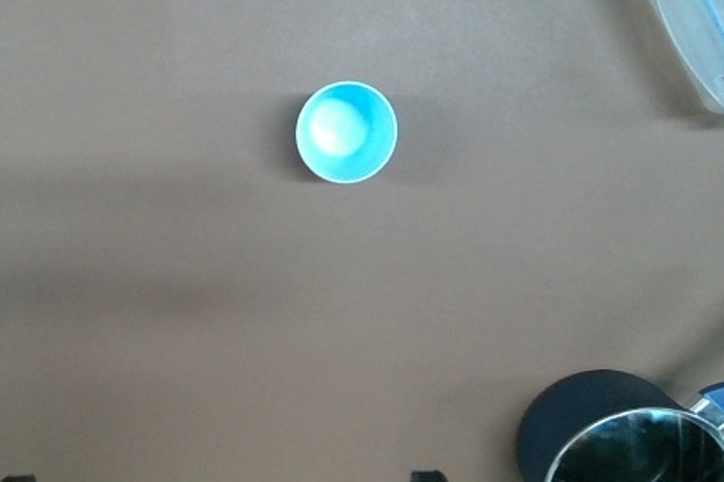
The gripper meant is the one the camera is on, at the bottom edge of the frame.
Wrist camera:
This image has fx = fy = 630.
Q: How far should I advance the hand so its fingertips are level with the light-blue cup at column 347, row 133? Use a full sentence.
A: Along where the gripper points, the separation between its tips and the light-blue cup at column 347, row 133 is 0.402 m.
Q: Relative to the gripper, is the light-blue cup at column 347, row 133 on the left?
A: no
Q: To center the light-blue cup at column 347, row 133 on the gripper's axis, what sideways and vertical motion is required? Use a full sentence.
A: In the gripper's own frame, pointing the fingers straight at the light-blue cup at column 347, row 133 calls for a shift of 0.083 m right and 0.116 m up.
